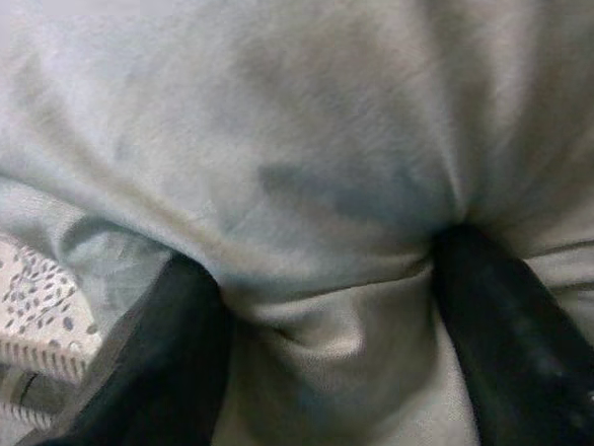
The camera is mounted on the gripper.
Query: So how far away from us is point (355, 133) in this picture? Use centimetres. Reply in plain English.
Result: Measured from the camera, point (355, 133) is 6.3cm away.
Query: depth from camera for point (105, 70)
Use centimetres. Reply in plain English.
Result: Point (105, 70) is at a depth of 7.1cm.
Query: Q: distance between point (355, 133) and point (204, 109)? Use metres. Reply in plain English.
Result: Going straight from point (355, 133) to point (204, 109) covers 0.024m.
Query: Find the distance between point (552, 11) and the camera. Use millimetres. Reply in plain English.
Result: In this image, the depth of point (552, 11) is roughly 60mm.
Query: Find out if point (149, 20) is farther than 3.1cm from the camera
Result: Yes
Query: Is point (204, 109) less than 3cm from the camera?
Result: No
